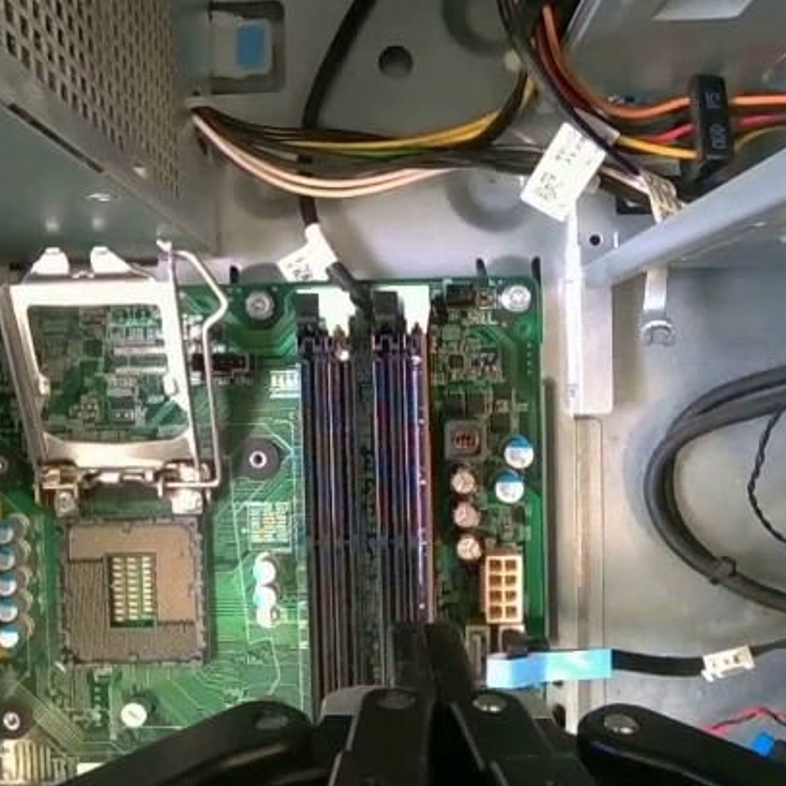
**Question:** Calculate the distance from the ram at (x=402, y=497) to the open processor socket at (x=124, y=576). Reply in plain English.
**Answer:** Roughly 0.083 m in a straight line.

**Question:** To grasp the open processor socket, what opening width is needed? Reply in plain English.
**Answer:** Something like 0.039 m.

